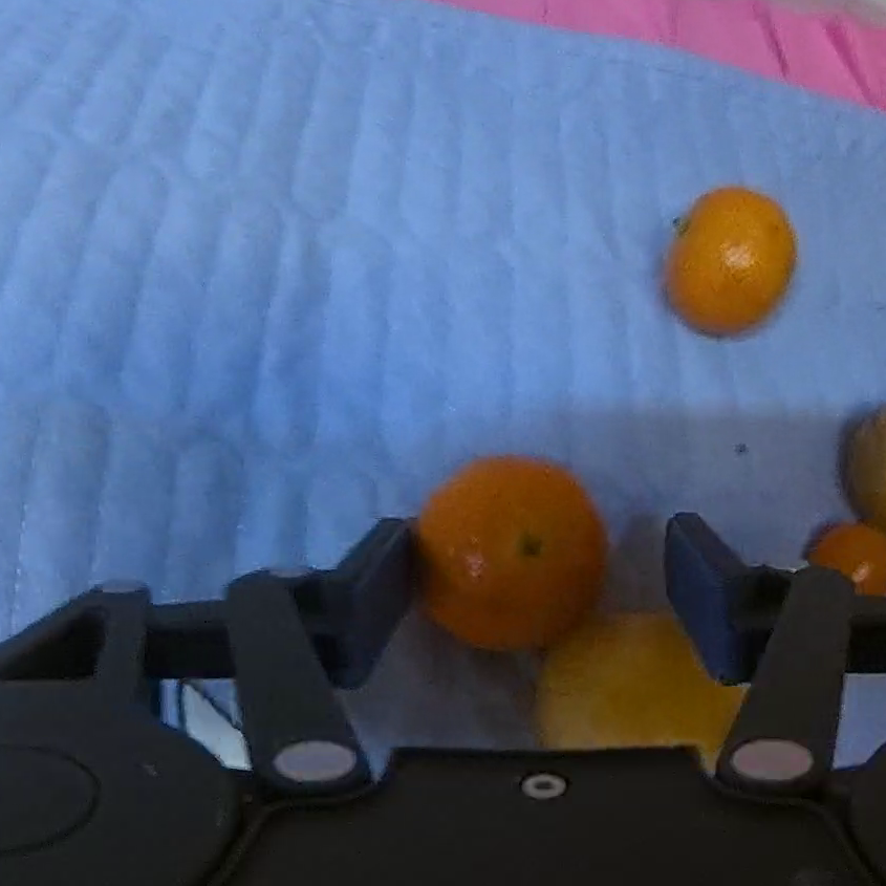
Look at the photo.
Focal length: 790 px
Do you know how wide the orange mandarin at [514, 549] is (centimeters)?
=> 3.4 centimeters
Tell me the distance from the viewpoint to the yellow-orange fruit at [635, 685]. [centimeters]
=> 13.2 centimeters
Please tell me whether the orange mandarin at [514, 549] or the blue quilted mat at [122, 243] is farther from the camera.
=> the blue quilted mat
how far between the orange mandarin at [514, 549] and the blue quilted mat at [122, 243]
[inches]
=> 4.4 inches
